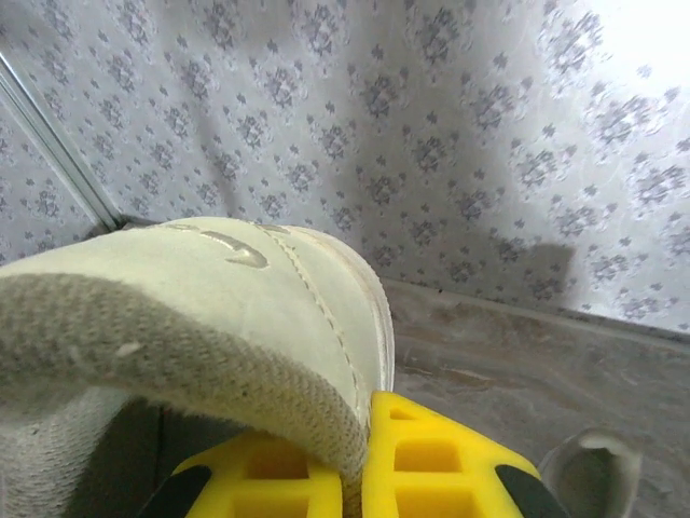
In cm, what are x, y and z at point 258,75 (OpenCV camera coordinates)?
(-10.0, -21.0, 47.6)

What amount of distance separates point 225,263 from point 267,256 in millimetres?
12

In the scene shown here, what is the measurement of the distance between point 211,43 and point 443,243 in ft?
1.23

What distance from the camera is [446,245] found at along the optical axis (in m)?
0.58

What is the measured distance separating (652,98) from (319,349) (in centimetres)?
42.9

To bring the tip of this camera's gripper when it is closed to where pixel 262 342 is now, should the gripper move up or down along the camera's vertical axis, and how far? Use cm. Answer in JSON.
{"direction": "up", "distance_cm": 2.4}

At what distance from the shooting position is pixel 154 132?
1.988ft

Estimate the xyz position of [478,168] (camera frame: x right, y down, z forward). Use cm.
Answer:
(14.8, -10.2, 47.3)

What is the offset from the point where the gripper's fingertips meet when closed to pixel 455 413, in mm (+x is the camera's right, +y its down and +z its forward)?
(132, 153, 419)

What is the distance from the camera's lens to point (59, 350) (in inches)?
1.84

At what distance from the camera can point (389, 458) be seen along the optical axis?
67 mm

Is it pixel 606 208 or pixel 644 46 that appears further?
pixel 606 208

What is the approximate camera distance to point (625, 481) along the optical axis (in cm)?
36.9

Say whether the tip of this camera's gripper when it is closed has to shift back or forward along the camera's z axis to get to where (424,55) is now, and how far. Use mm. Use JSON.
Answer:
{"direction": "forward", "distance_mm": 306}

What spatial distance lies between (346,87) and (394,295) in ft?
1.01

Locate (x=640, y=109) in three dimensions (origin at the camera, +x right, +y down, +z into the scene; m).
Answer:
(0.262, -0.134, 0.371)

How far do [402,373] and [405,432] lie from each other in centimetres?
49.8

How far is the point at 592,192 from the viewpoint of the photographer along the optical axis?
1.468ft

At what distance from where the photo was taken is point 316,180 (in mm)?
572

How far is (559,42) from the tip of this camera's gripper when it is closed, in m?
0.39

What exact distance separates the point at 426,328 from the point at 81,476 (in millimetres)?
545

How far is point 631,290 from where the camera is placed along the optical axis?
0.53 meters

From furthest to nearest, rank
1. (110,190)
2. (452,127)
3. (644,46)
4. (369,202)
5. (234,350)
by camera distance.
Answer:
1. (110,190)
2. (369,202)
3. (452,127)
4. (644,46)
5. (234,350)

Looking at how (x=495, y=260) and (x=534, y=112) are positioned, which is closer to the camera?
(x=534, y=112)

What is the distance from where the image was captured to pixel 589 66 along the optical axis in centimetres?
36.0

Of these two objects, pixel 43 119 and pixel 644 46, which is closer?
pixel 644 46

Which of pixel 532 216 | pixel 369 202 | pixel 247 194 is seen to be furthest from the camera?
pixel 247 194
